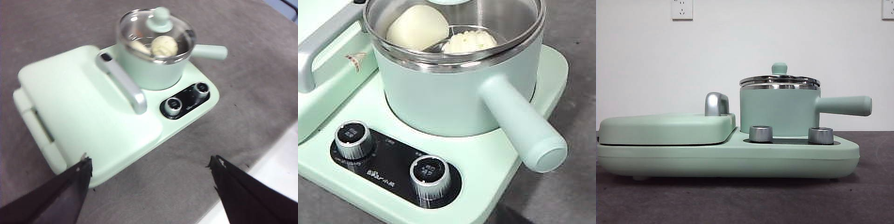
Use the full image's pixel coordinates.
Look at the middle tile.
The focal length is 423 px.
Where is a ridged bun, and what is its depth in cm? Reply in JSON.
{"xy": [469, 41], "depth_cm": 38.9}
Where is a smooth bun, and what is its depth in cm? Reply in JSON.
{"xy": [416, 26], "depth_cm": 40.5}
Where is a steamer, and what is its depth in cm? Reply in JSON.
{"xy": [454, 91], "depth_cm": 35.2}
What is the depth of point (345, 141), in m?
0.38
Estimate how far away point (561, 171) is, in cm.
41.4
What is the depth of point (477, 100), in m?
0.36
